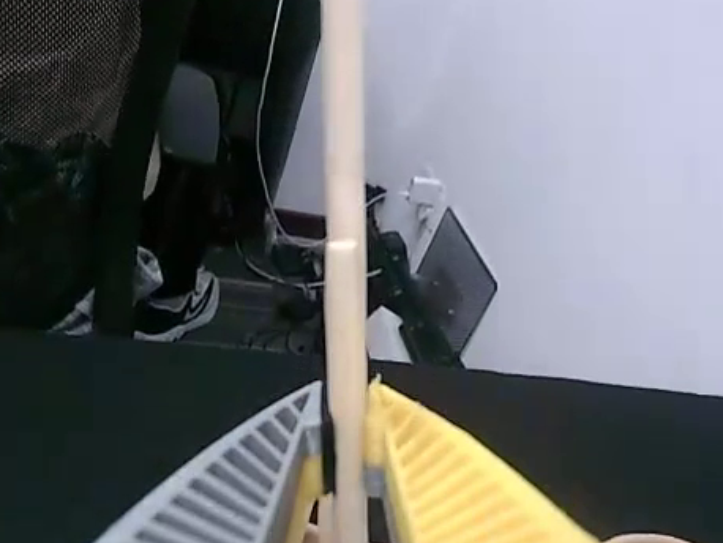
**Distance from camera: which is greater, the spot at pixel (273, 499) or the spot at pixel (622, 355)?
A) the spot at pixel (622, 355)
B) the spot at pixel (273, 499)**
A

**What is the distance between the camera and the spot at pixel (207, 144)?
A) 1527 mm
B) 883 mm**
B

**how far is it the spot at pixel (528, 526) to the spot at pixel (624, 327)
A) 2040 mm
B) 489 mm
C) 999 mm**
C

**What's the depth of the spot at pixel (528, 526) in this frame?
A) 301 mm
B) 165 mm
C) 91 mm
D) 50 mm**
C

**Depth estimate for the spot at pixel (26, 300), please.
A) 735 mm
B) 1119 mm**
A

